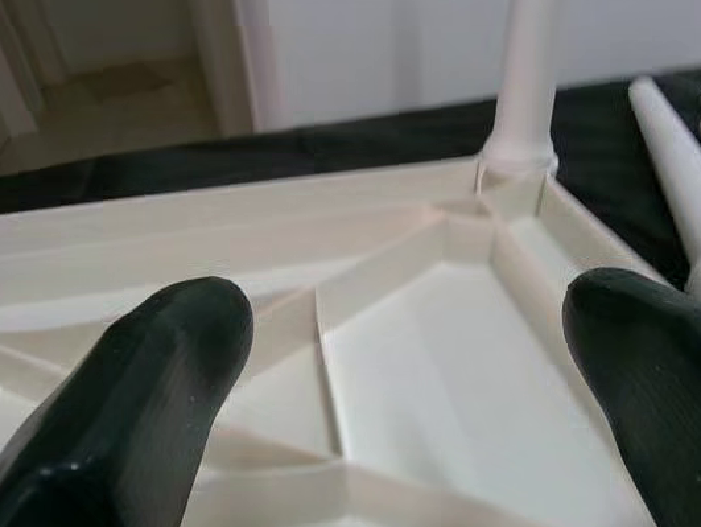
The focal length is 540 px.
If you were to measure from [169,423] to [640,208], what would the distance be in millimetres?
344

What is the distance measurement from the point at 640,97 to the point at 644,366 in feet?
1.525

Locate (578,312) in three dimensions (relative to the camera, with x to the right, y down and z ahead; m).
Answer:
(0.041, 0.009, 0.095)

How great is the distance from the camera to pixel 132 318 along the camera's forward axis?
75 mm

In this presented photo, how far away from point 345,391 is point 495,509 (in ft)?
0.229

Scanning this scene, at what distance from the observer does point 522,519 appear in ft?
0.505

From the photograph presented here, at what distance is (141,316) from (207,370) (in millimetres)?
14

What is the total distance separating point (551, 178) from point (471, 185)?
0.057 meters

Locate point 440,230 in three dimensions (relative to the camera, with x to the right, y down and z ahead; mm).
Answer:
(46, -17, 274)

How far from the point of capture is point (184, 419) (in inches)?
2.90

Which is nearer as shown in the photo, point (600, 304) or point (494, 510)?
point (600, 304)

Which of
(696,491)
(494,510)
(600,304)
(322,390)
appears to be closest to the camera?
(696,491)

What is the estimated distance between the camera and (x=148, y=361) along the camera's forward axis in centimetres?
6.8

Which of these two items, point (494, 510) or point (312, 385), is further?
point (312, 385)

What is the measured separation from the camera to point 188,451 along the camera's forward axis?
77mm

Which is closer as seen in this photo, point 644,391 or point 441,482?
point 644,391

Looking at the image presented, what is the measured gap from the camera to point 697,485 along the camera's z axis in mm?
67

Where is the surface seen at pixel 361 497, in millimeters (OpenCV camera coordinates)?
(3, 72, 165)

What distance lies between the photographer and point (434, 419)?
19.2 centimetres

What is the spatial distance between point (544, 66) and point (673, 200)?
0.122 m

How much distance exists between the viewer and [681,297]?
0.251 feet

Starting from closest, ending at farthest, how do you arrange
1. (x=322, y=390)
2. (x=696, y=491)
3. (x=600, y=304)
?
(x=696, y=491), (x=600, y=304), (x=322, y=390)

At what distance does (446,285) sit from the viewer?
0.855 ft
